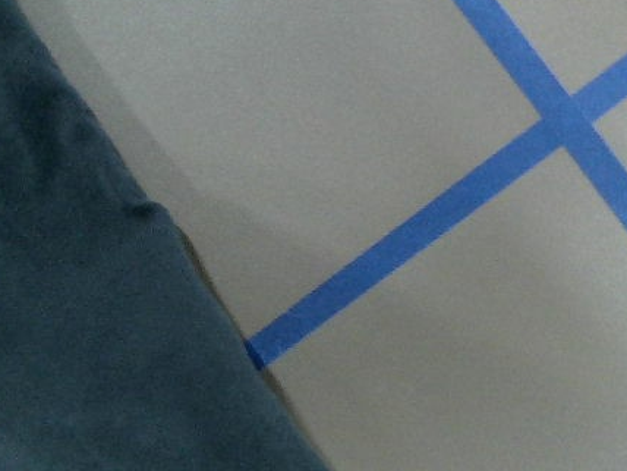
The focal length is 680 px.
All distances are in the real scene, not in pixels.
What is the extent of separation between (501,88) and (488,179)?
0.090 feet

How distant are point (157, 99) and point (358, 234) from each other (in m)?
0.076

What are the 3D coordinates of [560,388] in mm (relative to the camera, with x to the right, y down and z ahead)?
(74, 46, 202)

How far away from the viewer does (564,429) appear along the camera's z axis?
0.202 meters

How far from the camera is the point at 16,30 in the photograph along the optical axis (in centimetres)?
21.2

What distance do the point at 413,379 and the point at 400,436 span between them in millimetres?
18

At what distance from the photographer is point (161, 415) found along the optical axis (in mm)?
196

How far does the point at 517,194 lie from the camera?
0.204 meters

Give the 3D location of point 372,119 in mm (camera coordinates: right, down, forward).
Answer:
(18, -35, 208)

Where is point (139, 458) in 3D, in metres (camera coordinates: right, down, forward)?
(-0.051, 0.065, 0.197)

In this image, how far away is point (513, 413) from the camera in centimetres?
20.3

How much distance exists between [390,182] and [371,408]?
70 mm

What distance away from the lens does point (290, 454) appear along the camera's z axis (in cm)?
18.7

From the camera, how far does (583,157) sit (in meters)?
0.202

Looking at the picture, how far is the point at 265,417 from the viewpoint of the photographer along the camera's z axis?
192 millimetres

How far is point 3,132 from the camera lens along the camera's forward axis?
20.8 centimetres

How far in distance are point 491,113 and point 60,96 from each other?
131 millimetres

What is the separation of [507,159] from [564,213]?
0.023 meters
